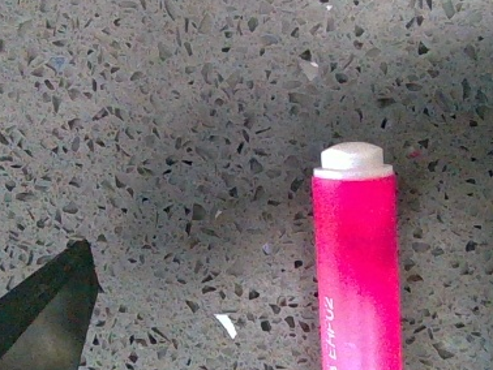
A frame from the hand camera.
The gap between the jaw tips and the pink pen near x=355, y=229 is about 15 mm.
